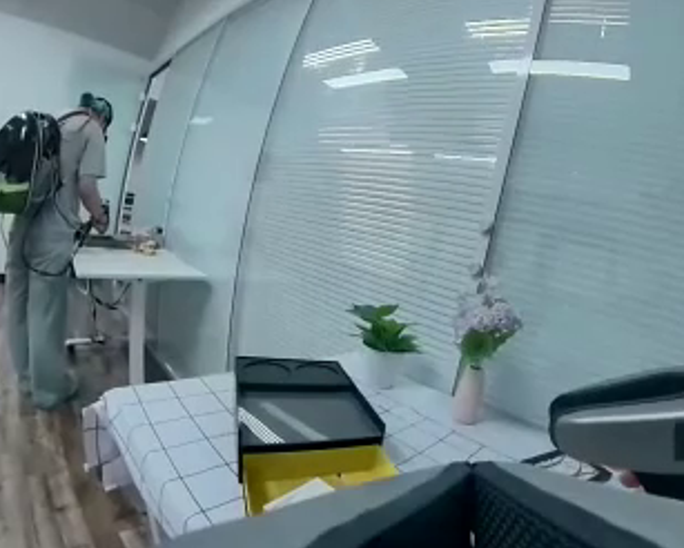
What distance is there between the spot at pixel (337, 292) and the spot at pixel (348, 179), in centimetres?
Roughly 36.8 cm

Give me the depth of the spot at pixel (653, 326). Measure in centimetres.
Roughly 46.7 cm

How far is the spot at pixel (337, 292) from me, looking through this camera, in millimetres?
Roughly 1108 mm

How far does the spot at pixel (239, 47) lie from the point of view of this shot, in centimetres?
Roughly 190.3 cm

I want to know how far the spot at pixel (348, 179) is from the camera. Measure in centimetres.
Roughly 110.8 cm

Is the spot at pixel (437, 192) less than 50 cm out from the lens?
No

